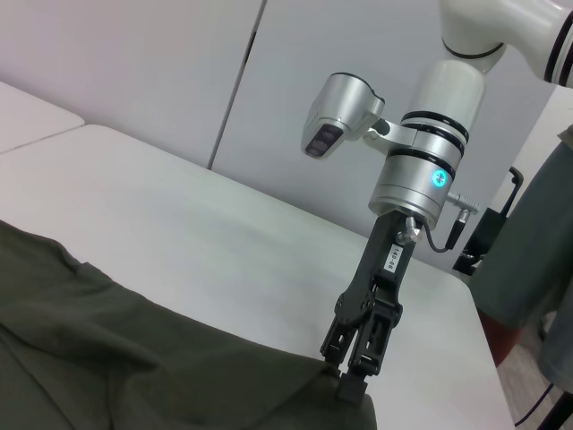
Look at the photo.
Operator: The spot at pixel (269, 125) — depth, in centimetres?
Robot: 76.9
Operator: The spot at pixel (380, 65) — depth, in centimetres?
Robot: 72.0
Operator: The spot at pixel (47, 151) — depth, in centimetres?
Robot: 64.9
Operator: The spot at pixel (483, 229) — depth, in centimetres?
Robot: 186.9
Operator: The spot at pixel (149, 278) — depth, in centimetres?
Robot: 49.5
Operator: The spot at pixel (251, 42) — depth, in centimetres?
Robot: 73.5
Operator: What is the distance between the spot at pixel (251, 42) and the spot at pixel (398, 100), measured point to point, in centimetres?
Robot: 21.3
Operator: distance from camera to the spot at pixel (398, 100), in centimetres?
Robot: 73.2
